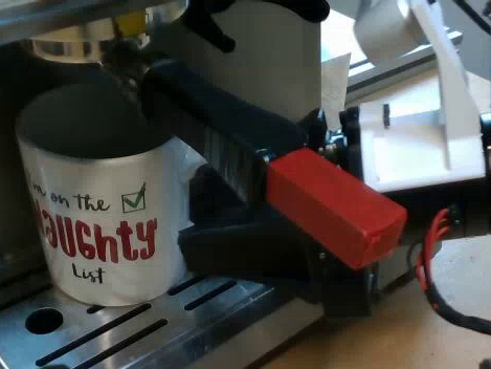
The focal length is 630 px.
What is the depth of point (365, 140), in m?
0.282
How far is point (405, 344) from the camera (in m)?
0.414
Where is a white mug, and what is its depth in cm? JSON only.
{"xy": [108, 180], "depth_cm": 29.1}
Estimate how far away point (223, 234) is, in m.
0.288
